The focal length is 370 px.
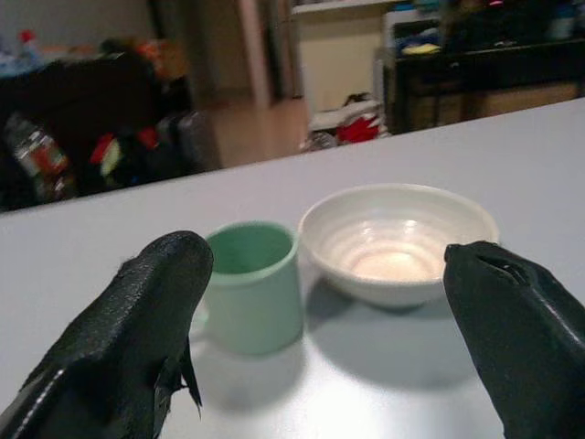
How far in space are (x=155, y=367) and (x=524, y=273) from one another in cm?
7.4

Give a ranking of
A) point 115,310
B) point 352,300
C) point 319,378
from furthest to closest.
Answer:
point 352,300, point 319,378, point 115,310

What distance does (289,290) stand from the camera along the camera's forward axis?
28.1cm

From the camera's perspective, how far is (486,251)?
3.43 inches

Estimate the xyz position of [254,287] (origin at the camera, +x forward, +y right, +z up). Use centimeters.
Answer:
(25.8, -2.8, -4.7)

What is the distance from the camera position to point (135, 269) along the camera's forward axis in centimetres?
7.4

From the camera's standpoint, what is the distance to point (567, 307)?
0.213 feet

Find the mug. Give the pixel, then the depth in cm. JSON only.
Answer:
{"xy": [251, 284], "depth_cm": 25.7}

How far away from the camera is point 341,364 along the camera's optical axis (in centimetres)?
27.4

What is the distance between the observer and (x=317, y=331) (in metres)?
0.30

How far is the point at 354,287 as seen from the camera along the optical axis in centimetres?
28.5

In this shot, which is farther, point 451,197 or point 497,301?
point 451,197

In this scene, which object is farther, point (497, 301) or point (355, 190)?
point (355, 190)

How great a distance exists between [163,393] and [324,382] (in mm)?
213

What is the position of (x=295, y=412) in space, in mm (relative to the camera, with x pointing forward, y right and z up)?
(246, 0, -128)

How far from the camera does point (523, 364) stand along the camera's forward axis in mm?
69

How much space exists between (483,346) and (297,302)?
220 millimetres

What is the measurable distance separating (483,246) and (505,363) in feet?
0.09
